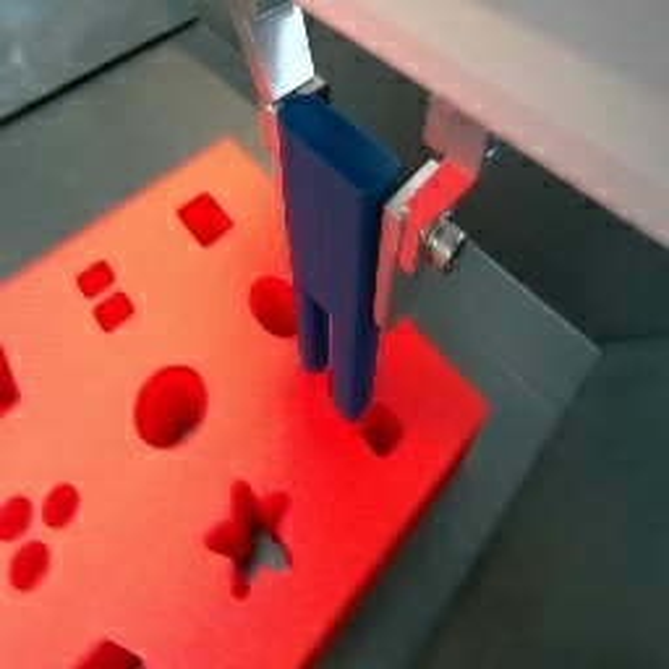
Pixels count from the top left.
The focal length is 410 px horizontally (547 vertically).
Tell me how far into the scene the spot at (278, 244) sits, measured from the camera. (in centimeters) It's about 25 centimeters away.
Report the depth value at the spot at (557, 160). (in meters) The depth is 0.07 meters.
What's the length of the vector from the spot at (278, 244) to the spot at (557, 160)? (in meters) ~0.20 meters
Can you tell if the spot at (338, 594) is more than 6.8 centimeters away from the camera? yes
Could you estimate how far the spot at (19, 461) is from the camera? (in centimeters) Somewhere near 19 centimeters.
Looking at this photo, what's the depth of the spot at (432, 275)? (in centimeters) Somewhere near 30 centimeters.
